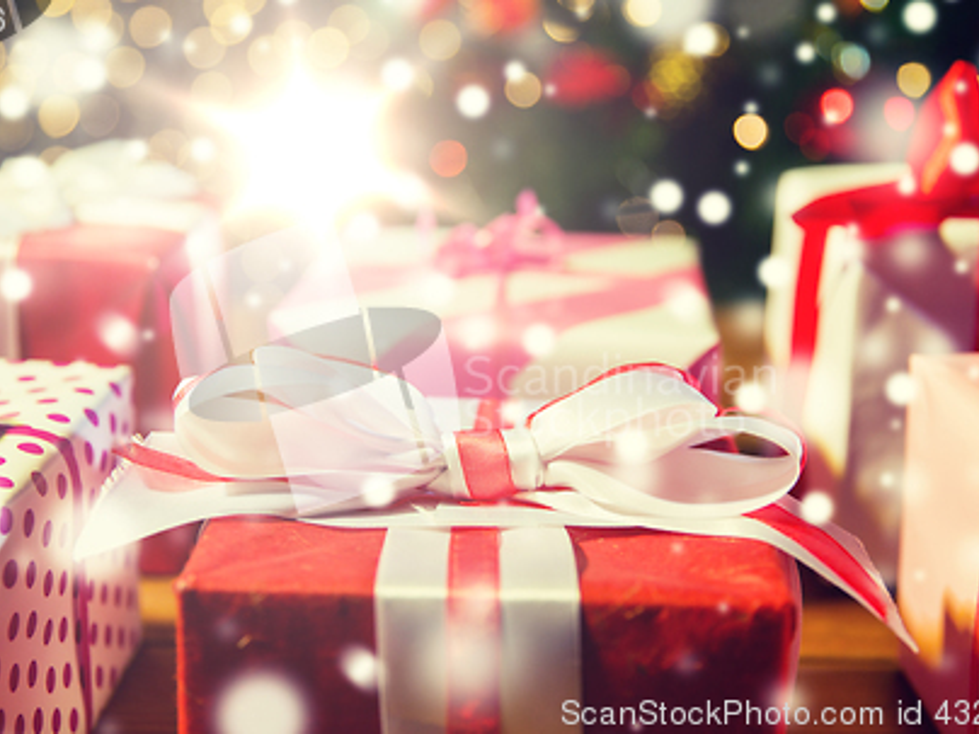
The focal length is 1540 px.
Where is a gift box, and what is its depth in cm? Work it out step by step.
Pixel: (541, 299)
Endpoints: (352, 274), (711, 323)
Apparent size = sqrt((711 - 352)**2 + (323 - 274)**2) = 362 px
True size ~ 15.1 cm
Distance = focal length * true size / apparent size = 1540 * 15.1 / 362 = 64.2 cm
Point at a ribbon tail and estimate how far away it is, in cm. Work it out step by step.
Pixel: (759, 526)
Endpoints: (517, 497), (880, 580)
Apparent size = sqrt((880 - 517)**2 + (580 - 497)**2) = 372 px
True size ~ 11.1 cm
Distance = focal length * true size / apparent size = 1540 * 11.1 / 372 = 46.0 cm
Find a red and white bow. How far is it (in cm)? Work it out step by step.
Pixel: (464, 471)
Endpoints: (129, 449), (856, 543)
Apparent size = sqrt((856 - 129)**2 + (543 - 449)**2) = 733 px
True size ~ 22.3 cm
Distance = focal length * true size / apparent size = 1540 * 22.3 / 733 = 46.9 cm
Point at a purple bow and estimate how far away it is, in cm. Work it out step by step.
Pixel: (502, 243)
Endpoints: (437, 262), (558, 226)
Apparent size = sqrt((558 - 437)**2 + (262 - 226)**2) = 126 px
True size ~ 5.7 cm
Distance = focal length * true size / apparent size = 1540 * 5.7 / 126 = 69.7 cm
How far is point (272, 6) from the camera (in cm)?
73.9
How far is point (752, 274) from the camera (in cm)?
82.6
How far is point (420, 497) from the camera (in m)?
0.475
